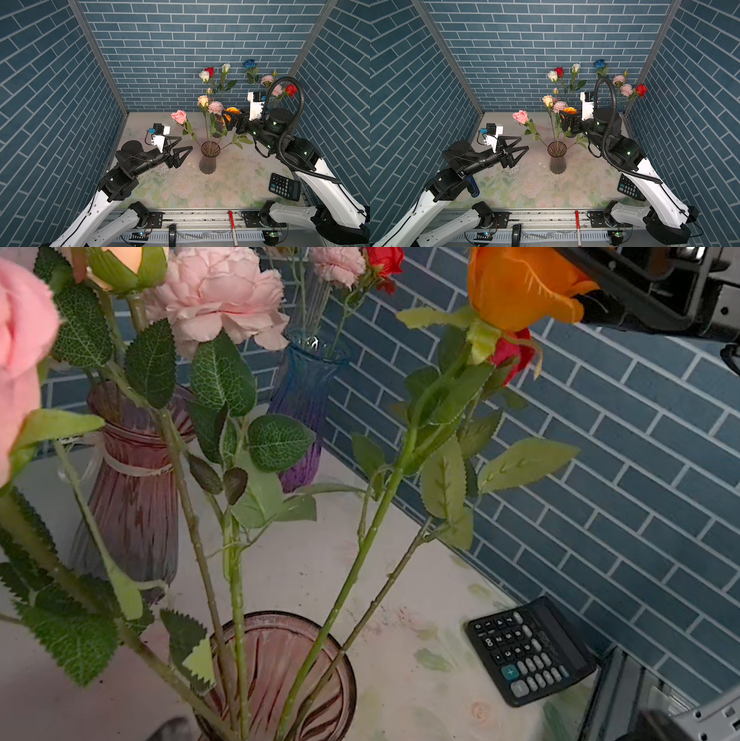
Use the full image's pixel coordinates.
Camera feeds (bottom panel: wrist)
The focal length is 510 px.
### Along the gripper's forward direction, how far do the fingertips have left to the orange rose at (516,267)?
The orange rose at (516,267) is 6.0 in ahead.

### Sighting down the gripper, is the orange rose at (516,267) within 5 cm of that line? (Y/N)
N

